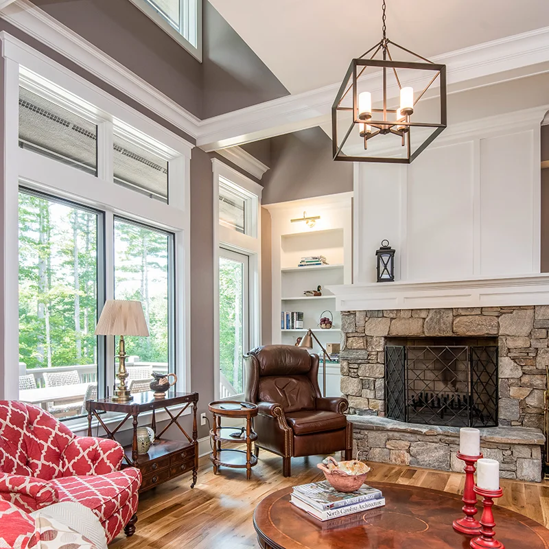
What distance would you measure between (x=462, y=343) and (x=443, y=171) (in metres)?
1.69

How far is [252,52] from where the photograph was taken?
14.7 ft

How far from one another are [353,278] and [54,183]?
3.17 metres

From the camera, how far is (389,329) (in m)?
4.68

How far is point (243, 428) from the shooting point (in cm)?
407

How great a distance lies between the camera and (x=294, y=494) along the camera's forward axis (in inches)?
90.0

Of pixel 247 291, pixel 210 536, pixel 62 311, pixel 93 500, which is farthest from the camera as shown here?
pixel 247 291

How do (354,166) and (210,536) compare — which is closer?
(210,536)

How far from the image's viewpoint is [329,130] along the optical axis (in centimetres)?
464

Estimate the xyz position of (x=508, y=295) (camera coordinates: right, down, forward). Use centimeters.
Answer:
(209, 19, 419)

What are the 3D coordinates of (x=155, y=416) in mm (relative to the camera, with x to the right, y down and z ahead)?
(-1000, 1196, 3936)

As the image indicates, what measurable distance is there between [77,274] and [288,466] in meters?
2.25

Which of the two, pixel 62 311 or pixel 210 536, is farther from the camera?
pixel 62 311

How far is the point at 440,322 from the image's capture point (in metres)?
4.48

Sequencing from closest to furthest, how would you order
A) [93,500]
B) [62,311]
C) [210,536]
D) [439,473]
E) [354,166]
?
[93,500]
[210,536]
[62,311]
[439,473]
[354,166]

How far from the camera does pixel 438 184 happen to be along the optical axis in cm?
459

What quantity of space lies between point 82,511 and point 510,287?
3.85 m

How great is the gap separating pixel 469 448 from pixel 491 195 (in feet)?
9.98

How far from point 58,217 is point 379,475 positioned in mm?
3230

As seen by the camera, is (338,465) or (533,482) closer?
(338,465)

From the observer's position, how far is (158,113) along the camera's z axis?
13.7 ft

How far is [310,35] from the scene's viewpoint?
330 centimetres

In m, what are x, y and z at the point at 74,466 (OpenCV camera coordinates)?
(-1.11, 1.07, 2.61)
